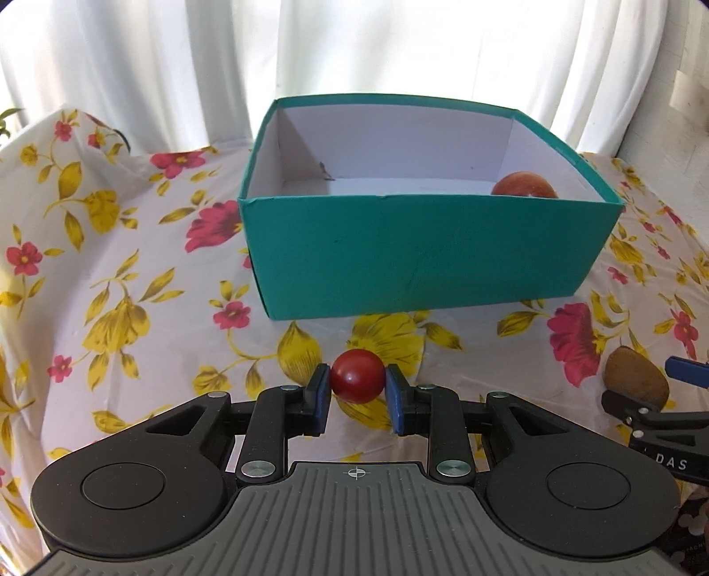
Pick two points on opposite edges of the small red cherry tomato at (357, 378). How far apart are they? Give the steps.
Real span ~ 2.3 cm
Opposite edges: (357, 348), (357, 403)
Apparent span = 403 - 348 = 55 px
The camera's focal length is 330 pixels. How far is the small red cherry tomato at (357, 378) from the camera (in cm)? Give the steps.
Depth = focal length * real span / apparent span = 330 * 2.3 / 55 = 13.8 cm
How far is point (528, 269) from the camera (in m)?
0.23
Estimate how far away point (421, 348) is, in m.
0.23
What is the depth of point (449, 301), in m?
0.25
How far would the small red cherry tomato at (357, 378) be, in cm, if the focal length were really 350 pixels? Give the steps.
Depth = focal length * real span / apparent span = 350 * 2.3 / 55 = 14.6 cm
